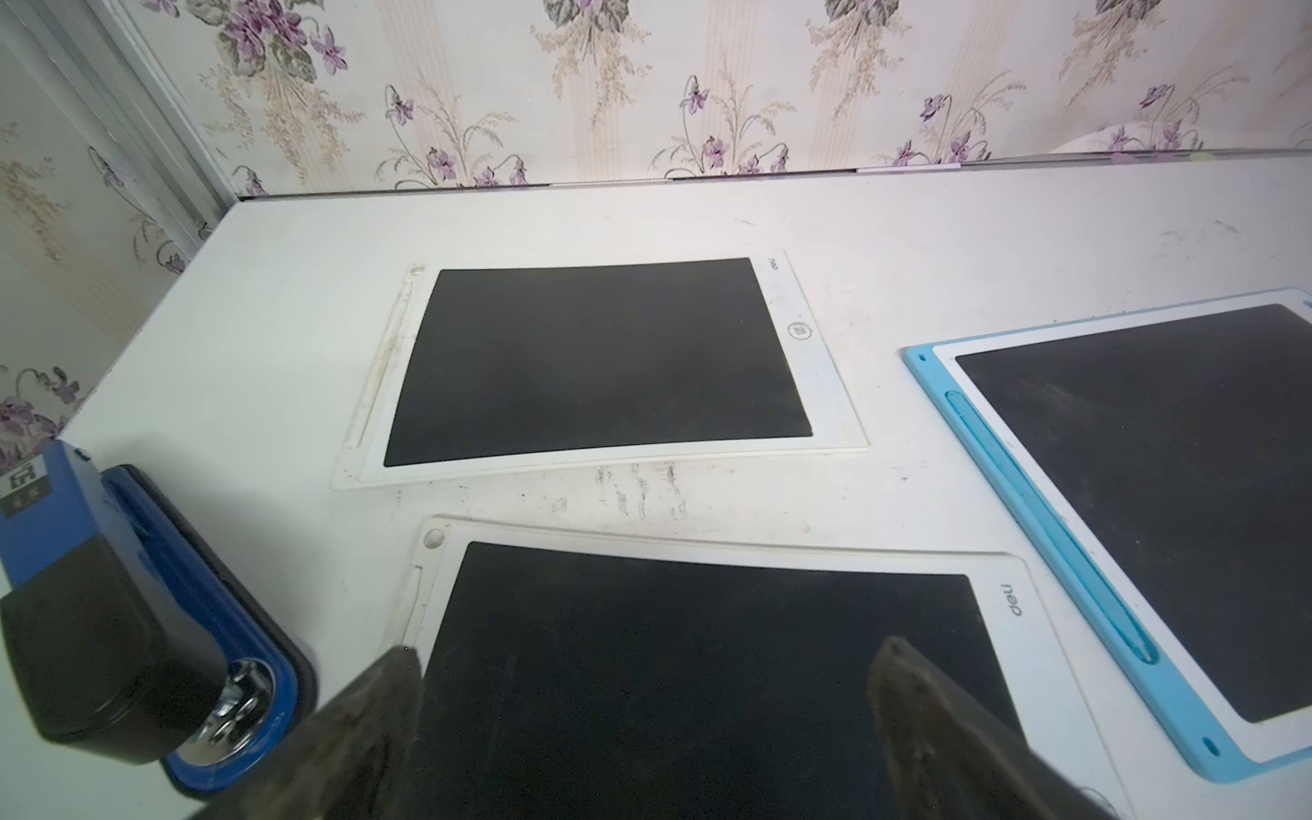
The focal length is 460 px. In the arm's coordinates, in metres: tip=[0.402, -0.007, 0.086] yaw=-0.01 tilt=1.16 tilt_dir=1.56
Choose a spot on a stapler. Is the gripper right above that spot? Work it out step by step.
Stapler: pixel (141, 609)
Where the gripper would land: (648, 720)
Offset right in the image ~ -0.139 m
Offset up in the image ~ 0.019 m
Image right, in the arm's axes = (cos(yaw), sin(yaw)) = (cos(-0.01), sin(-0.01)) = (1.000, -0.010)
Image up, in the arm's axes = (-sin(yaw), cos(yaw)) = (0.010, 1.000)
Move = offset right * image right + offset up * image up = -0.139 * (1.000, -0.010) + 0.019 * (0.010, 1.000) = (-0.139, 0.020) m
Goal = tip + move = (0.402, -0.007) + (-0.139, 0.020) = (0.263, 0.013) m
Length of the move = sqrt((-0.139)**2 + 0.020**2) = 0.140 m
Lined up (within 0.02 m)? 0.140 >= 0.02, so no
